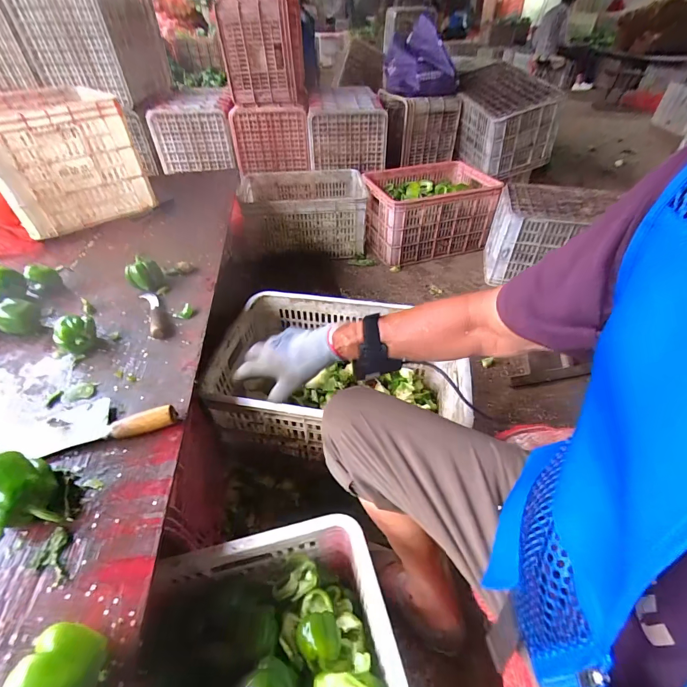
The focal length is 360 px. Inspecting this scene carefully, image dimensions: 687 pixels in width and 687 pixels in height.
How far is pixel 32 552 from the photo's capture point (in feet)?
1.401

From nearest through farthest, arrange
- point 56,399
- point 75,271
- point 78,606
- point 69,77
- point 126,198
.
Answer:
point 78,606, point 56,399, point 75,271, point 126,198, point 69,77

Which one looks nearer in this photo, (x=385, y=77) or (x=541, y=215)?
(x=541, y=215)

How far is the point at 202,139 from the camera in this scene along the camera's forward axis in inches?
63.54

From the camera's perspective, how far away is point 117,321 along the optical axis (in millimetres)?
755

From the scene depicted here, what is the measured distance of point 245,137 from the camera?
5.237ft

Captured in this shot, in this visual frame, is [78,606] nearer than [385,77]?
Yes

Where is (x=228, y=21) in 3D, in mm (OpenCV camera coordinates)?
(-455, -1272, 1424)

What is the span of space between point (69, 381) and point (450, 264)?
131.8 cm

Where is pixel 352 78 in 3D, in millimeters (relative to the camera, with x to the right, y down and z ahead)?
(46, -1420, 1930)

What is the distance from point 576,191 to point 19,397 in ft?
5.613

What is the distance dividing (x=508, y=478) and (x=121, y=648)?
467 millimetres

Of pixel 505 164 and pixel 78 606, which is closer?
pixel 78 606

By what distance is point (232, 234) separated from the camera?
1.461 meters

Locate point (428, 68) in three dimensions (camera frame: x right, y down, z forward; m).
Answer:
(0.358, -1.162, 1.522)

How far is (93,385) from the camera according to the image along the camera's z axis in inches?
24.19

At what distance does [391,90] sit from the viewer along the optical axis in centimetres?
155.5

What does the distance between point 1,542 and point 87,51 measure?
1.841 m

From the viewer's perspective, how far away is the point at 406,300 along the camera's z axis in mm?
1361

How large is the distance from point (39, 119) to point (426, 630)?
1.316 meters

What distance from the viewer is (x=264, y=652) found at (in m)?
0.477

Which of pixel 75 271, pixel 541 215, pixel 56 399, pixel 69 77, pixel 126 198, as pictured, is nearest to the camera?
pixel 56 399

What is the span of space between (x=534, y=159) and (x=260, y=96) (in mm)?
1237
